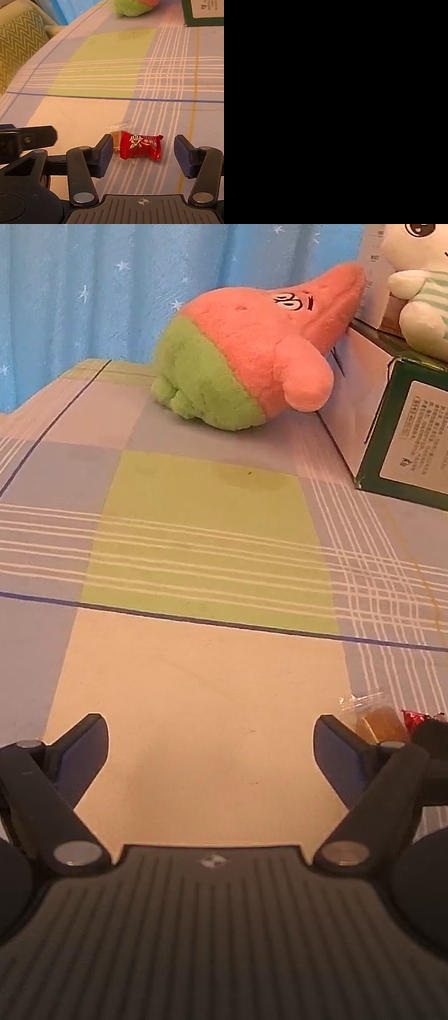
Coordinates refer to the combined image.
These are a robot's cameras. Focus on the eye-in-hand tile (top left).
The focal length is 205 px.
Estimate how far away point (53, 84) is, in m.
0.314
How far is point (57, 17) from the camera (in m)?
1.216
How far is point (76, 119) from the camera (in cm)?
24.2
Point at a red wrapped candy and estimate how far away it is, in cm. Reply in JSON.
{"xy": [140, 144], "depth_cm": 17.6}
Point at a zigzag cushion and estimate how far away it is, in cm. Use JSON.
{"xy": [12, 45], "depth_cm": 89.9}
